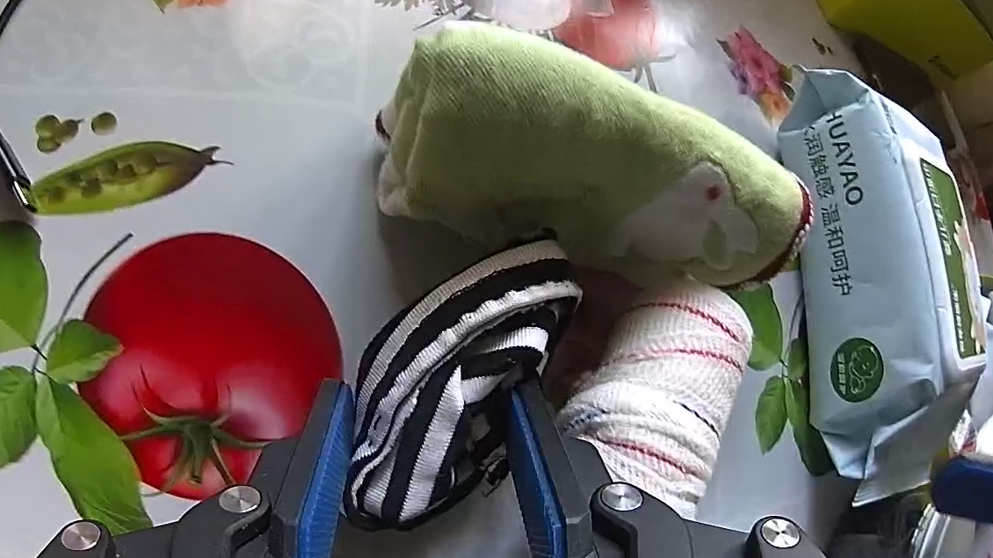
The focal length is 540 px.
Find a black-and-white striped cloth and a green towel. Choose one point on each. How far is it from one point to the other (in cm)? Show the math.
Black-and-white striped cloth: at (424, 439), depth ~ 10.4 cm
Green towel: at (512, 134), depth ~ 10.6 cm
Difference in the image plane ~ 6.4 cm
Depth difference = 10.6 - 10.4 = 0.2 cm
Total distance = sqrt(difference in the image plane**2 + depth difference**2) = sqrt(6.4**2 + 0.2**2) = 6.4 cm
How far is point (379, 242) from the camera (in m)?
0.14
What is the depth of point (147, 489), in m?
0.11
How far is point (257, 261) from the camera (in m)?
0.13
